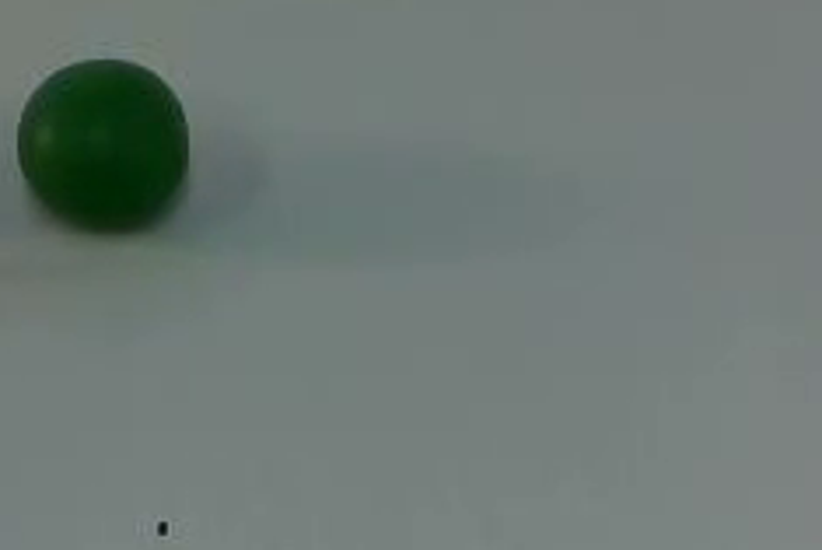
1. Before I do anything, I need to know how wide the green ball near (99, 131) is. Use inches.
The span of the green ball near (99, 131) from edge to edge is 1.7 inches.
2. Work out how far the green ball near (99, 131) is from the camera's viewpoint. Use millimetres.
Relative to the camera, the green ball near (99, 131) sits at a depth of 539 millimetres.
